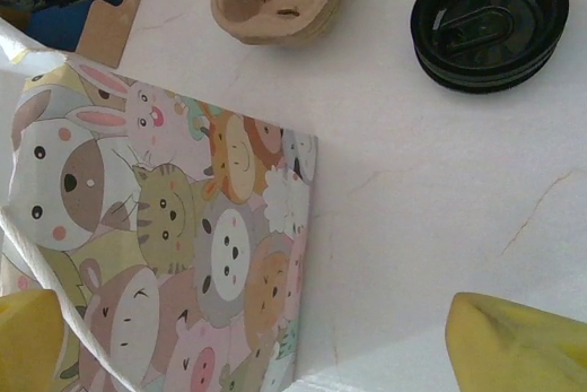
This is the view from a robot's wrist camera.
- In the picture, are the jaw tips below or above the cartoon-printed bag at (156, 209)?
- Below.
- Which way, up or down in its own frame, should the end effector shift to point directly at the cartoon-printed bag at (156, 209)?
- Down.
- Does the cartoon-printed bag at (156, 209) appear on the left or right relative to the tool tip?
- Left.
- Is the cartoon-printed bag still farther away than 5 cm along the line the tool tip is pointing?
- Yep.
